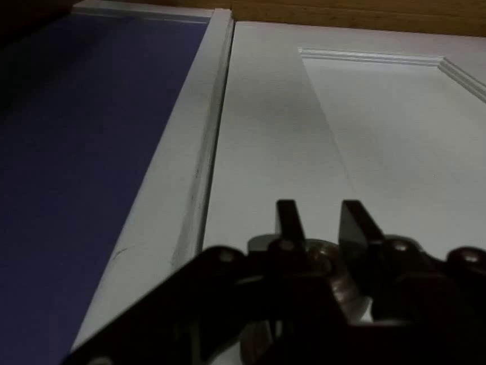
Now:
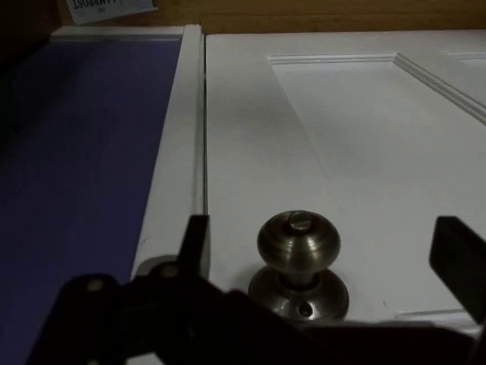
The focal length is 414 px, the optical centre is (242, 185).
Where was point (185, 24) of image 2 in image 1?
[214, 8]
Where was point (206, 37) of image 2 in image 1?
[235, 23]
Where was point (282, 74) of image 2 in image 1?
[313, 70]
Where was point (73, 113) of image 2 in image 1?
[76, 90]
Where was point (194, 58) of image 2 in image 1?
[218, 43]
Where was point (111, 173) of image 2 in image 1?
[102, 163]
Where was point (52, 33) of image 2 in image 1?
[74, 5]
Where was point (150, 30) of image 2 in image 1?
[177, 11]
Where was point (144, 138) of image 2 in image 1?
[147, 126]
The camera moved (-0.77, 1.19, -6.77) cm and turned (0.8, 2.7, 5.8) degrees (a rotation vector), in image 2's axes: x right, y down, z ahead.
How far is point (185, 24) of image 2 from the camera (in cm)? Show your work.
Same point in image 1: (214, 8)
Lens distortion: small
Without the rotation = (214, 8) rotated by (-0.8, -2.7, -5.8) degrees = (177, 19)
Shift in x = 177 - 185 = -8 px, too small to triangulate
Depth by eye ≈ 105.9 cm
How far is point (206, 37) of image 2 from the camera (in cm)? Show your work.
Same point in image 1: (235, 23)
Lens distortion: small
Without the rotation = (235, 23) rotated by (-0.8, -2.7, -5.8) degrees = (200, 32)
Shift in x = 200 - 206 = -6 px, too small to triangulate
Depth by eye ≈ 105.2 cm
